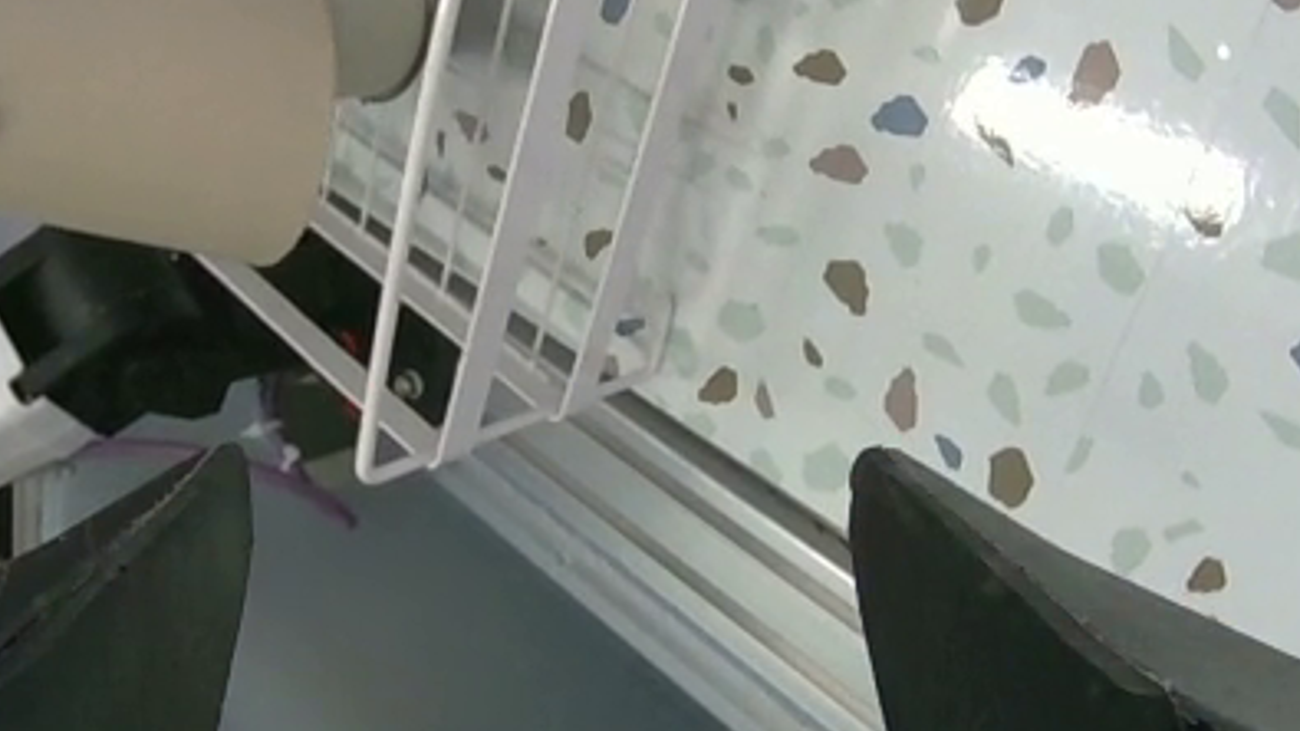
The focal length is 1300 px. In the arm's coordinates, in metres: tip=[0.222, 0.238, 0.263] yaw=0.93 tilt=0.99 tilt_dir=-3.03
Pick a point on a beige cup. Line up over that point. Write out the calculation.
Beige cup: pixel (149, 97)
Going straight down, the gripper lands at: (1285, 239)
Offset right in the picture ≈ -0.209 m
Offset up in the picture ≈ 0.034 m
Picture right, in the arm's axes = (cos(yaw), sin(yaw)) = (cos(0.93), sin(0.93)) = (0.598, 0.802)
Picture up, in the arm's axes = (-sin(yaw), cos(yaw)) = (-0.802, 0.598)
Move = offset right × picture right + offset up × picture up = -0.209 × (0.598, 0.802) + 0.034 × (-0.802, 0.598) = (-0.152, -0.147) m
Target = tip + move = (0.222, 0.238) + (-0.152, -0.147) = (0.070, 0.091) m
Length of the move = √((-0.152)² + (-0.147)²) = 0.211 m
Lined up already (within 0.02 m)? 0.211 ≥ 0.02, so no
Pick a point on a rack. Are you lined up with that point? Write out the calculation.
Rack: pixel (538, 90)
Going straight down, the gripper lands at: (1285, 239)
Offset right in the picture ≈ -0.153 m
Offset up in the picture ≈ 0.034 m
Picture right, in the arm's axes = (cos(yaw), sin(yaw)) = (cos(0.93), sin(0.93)) = (0.598, 0.802)
Picture up, in the arm's axes = (-sin(yaw), cos(yaw)) = (-0.802, 0.598)
Move = offset right × picture right + offset up × picture up = -0.153 × (0.598, 0.802) + 0.034 × (-0.802, 0.598) = (-0.119, -0.102) m
Target = tip + move = (0.222, 0.238) + (-0.119, -0.102) = (0.103, 0.136) m
Length of the move = √((-0.119)² + (-0.102)²) = 0.157 m
Lined up (within 0.02 m)? 0.157 ≥ 0.02, so no
